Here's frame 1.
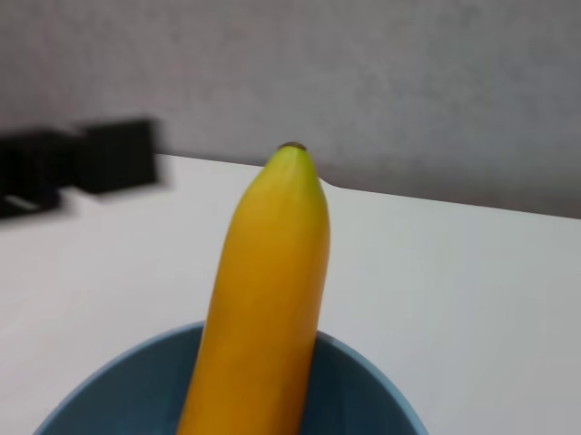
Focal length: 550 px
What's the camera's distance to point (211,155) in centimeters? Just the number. 70
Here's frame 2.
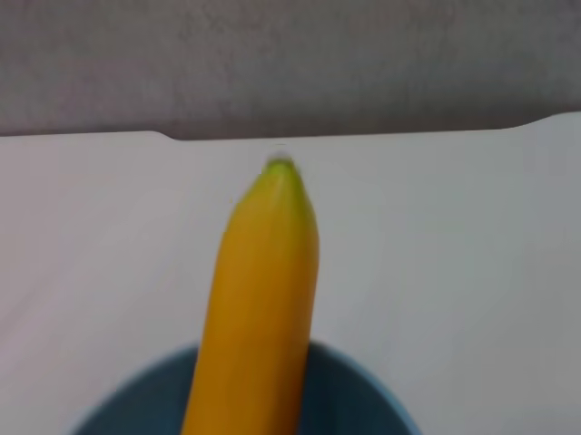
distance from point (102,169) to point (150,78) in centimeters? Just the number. 11
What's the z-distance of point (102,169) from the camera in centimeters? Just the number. 52
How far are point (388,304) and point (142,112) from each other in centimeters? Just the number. 38
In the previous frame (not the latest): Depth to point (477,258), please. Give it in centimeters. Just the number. 44
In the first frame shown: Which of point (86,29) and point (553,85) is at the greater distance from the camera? point (86,29)
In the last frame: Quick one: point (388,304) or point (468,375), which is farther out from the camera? point (388,304)
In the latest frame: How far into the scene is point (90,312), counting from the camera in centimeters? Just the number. 36
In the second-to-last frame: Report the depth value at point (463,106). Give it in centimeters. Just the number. 50
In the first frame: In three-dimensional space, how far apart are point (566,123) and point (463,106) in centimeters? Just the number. 9
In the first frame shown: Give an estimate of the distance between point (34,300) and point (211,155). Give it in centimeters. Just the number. 29
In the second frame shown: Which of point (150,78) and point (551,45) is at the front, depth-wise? point (551,45)
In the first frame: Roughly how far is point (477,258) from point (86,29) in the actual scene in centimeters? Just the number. 54
